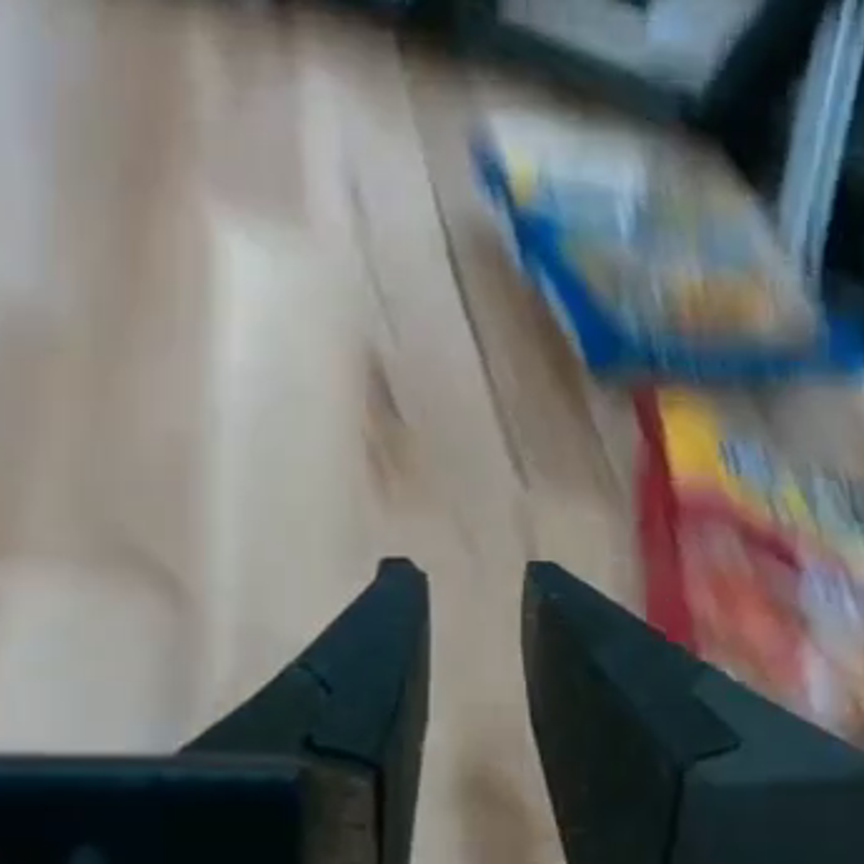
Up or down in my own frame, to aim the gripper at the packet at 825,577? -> Down
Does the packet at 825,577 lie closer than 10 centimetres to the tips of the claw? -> No
